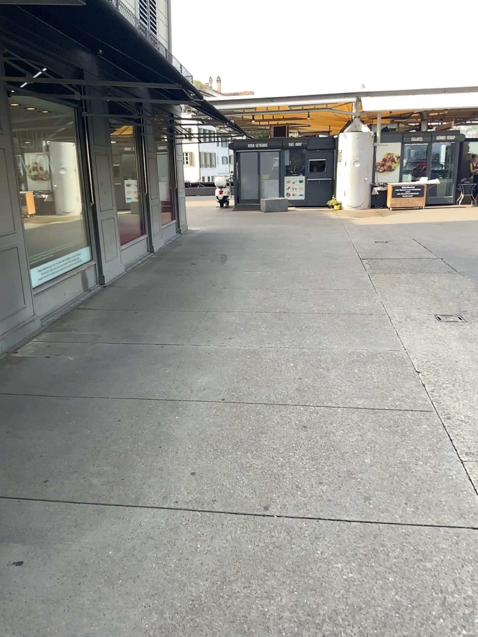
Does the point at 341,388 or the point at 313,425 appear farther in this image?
the point at 341,388

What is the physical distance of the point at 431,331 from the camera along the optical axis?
15.8ft

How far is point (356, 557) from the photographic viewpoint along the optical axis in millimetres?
2041

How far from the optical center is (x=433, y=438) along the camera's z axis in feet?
9.56

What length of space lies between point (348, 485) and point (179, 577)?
0.94m

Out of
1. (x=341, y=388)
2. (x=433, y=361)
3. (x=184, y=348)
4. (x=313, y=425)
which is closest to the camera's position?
(x=313, y=425)

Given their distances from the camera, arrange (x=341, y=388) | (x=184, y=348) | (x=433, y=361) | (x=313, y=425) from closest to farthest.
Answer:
(x=313, y=425) → (x=341, y=388) → (x=433, y=361) → (x=184, y=348)

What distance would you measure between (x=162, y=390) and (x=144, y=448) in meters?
0.77

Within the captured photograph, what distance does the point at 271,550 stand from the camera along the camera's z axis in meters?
2.09

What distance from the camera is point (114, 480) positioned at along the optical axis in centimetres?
257

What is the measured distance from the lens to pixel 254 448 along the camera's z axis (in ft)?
9.40

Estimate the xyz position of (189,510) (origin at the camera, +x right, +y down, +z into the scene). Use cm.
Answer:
(-22, 88, 235)

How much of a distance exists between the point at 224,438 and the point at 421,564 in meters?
1.26

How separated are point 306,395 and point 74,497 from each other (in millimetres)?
1638

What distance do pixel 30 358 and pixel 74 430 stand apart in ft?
4.87

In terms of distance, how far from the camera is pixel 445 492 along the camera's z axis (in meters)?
2.43

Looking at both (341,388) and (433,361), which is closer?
(341,388)

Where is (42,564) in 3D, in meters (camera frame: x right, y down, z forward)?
(-0.75, 0.97, 2.03)

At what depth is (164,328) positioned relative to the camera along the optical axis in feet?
16.4

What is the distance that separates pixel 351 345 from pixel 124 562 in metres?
2.86

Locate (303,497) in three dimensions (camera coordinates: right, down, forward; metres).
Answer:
(0.30, 0.85, 2.43)

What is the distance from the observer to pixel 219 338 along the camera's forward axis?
15.3 ft
